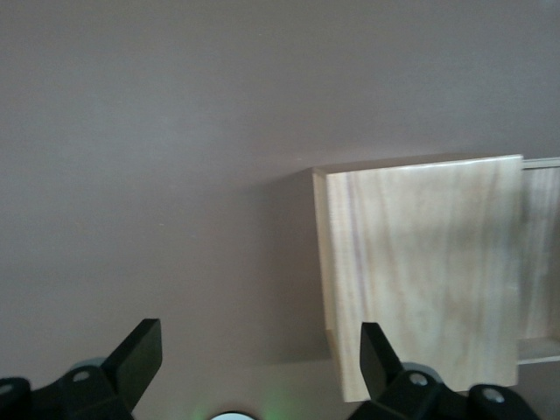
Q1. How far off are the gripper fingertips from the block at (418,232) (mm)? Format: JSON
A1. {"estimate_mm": 356}

